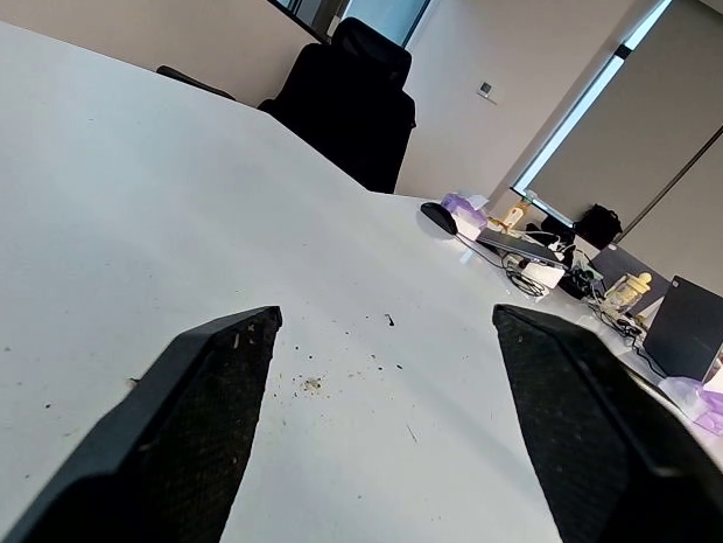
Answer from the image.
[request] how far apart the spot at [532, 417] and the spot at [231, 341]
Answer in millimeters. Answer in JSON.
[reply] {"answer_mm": 67}
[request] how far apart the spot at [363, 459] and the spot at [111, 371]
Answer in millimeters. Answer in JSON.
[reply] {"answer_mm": 107}
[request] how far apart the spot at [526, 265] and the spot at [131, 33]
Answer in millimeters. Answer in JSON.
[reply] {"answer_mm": 1152}
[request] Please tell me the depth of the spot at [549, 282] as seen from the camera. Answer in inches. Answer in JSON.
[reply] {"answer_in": 36.8}
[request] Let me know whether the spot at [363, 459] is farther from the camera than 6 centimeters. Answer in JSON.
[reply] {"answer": true}
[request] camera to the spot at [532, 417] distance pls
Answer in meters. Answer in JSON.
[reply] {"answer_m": 0.075}
